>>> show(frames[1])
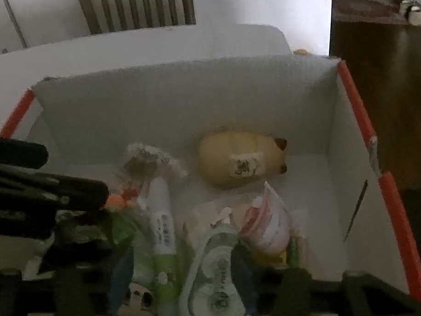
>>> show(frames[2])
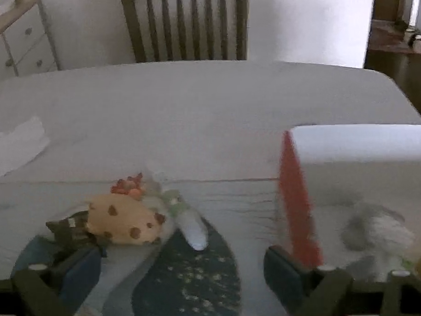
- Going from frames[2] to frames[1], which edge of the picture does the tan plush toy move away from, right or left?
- Left.
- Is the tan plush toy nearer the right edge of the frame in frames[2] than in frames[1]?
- No.
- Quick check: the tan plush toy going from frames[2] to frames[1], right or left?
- Right.
